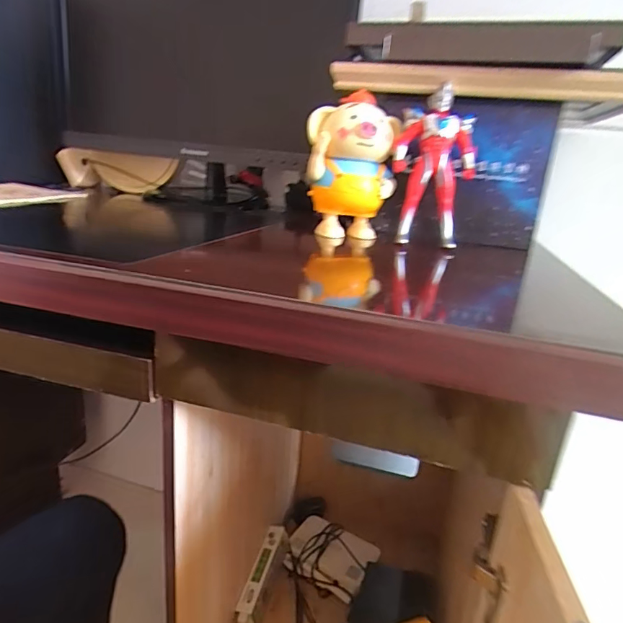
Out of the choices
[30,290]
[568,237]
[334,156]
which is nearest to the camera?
[30,290]

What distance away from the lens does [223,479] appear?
0.538m

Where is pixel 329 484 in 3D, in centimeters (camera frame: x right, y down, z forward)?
(3.6, 34.4, 91.2)

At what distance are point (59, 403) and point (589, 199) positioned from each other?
3.427 ft

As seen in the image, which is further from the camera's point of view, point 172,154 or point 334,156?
point 172,154

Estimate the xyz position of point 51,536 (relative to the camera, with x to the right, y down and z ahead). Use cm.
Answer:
(-29.7, 25.8, 52.6)

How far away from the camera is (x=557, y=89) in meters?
0.490

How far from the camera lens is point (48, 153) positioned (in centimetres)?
87.1

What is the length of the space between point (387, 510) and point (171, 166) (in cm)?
75.7

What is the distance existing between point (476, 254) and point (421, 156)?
14.9 cm

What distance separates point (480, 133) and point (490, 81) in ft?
0.199

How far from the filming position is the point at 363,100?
0.512 metres

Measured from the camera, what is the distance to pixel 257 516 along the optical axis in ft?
2.292

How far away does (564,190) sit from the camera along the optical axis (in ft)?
2.093

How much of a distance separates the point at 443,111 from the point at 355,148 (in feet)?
0.339

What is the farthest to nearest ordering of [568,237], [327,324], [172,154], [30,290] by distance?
[172,154] → [568,237] → [30,290] → [327,324]

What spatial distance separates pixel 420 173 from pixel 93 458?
42.10 inches

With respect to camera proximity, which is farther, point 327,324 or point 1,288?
point 1,288

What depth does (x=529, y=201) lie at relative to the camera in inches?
21.47

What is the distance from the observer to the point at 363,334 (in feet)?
0.884

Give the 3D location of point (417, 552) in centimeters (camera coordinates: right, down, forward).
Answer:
(20.3, 46.0, 87.7)

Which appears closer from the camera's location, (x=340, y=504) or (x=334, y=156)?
(x=334, y=156)

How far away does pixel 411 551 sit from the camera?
880 millimetres
